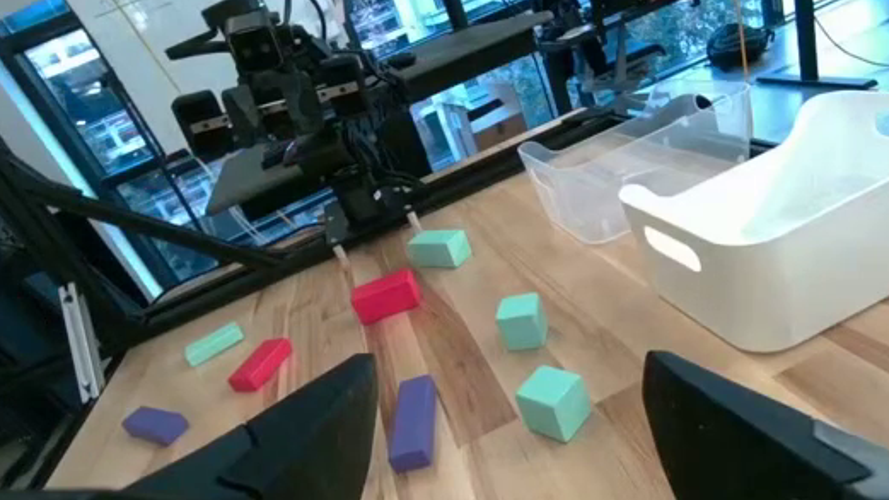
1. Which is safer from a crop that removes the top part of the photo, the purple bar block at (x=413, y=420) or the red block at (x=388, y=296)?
The purple bar block
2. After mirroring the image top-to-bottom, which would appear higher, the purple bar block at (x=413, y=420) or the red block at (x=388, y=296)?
The purple bar block
